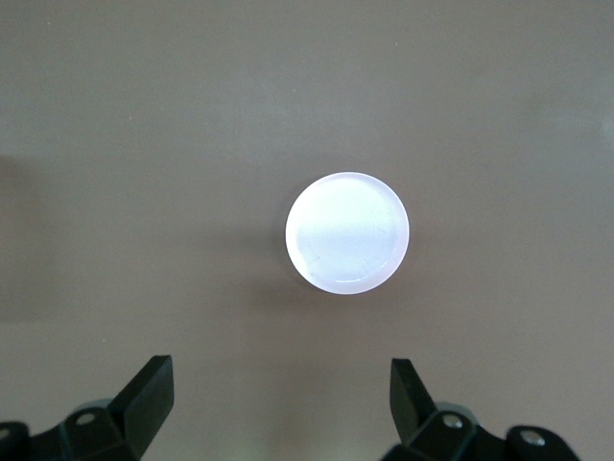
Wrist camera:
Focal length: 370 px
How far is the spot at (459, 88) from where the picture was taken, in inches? 21.3 inches or so.
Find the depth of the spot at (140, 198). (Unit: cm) Approximately 55.7 centimeters.
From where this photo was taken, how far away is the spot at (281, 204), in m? Estimated at 0.563 meters.
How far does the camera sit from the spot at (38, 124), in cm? About 53.7 centimeters.
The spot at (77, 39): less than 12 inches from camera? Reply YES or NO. NO.
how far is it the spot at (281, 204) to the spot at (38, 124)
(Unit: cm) Just about 37.2 centimeters.
